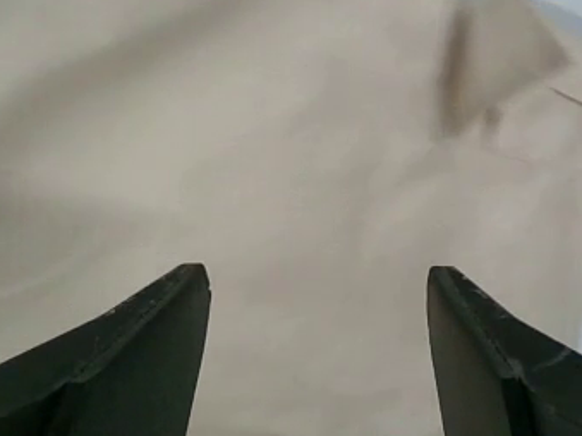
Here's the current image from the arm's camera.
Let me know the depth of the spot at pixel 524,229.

approx. 37.3 cm

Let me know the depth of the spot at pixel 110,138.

approx. 24.9 cm

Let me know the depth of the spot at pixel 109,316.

approx. 11.2 cm

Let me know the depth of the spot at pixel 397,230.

approx. 30.8 cm

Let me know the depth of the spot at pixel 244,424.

approx. 29.5 cm

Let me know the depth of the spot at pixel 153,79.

approx. 25.6 cm

